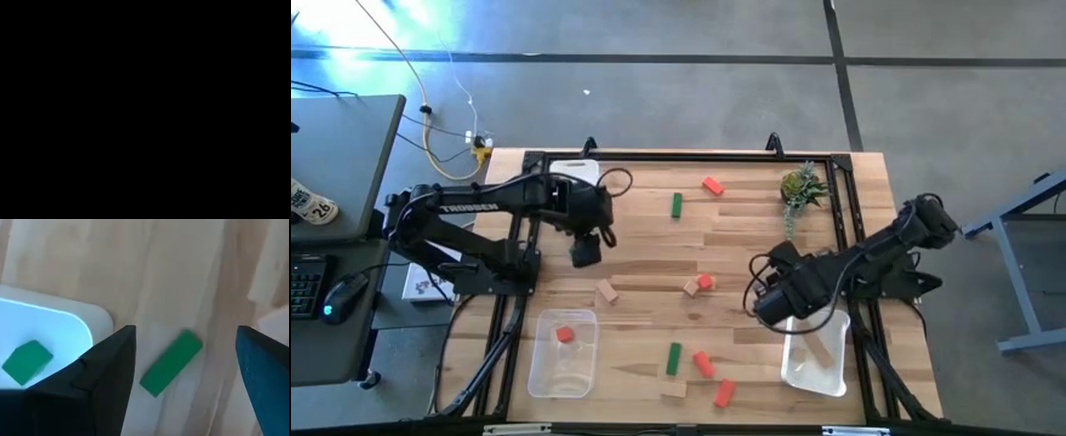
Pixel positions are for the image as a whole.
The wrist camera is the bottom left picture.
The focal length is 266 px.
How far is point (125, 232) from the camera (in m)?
0.279
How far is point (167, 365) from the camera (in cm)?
27.1
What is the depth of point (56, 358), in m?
0.296
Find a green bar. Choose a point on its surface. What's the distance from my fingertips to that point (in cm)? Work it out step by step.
Where the fingertips would meet: pixel (191, 339), depth ≈ 11.0 cm
Green bar: pixel (171, 362), depth ≈ 27.1 cm
Forward = object depth − fingertip depth = 27.1 − 11.0 = 16.1 cm
Right of the fingertips ≈ -0.6 cm
Down from the fingertips ≈ 5.1 cm
Distance = √(forward² + right² + down²) = √(16.1² + (-0.6)² + 5.1²) = 16.9 cm
